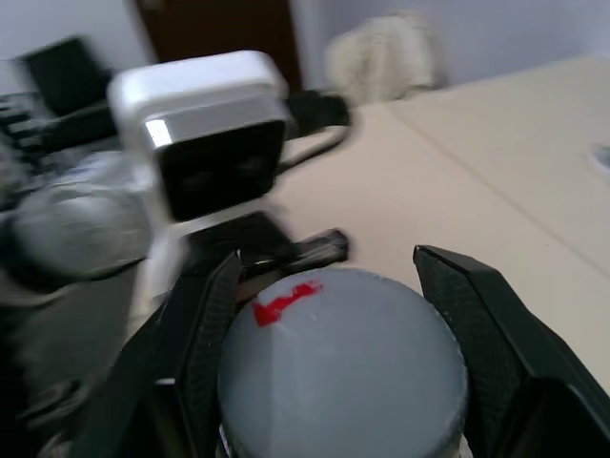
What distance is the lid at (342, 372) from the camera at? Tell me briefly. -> The lid at (342, 372) is at a depth of 6.8cm.
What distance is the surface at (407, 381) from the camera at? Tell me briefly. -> The surface at (407, 381) is at a depth of 6.6cm.
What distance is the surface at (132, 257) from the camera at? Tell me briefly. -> The surface at (132, 257) is at a depth of 24.2cm.
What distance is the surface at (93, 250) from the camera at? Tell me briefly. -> The surface at (93, 250) is at a depth of 22.9cm.
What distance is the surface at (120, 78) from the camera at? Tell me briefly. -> The surface at (120, 78) is at a depth of 10.9cm.
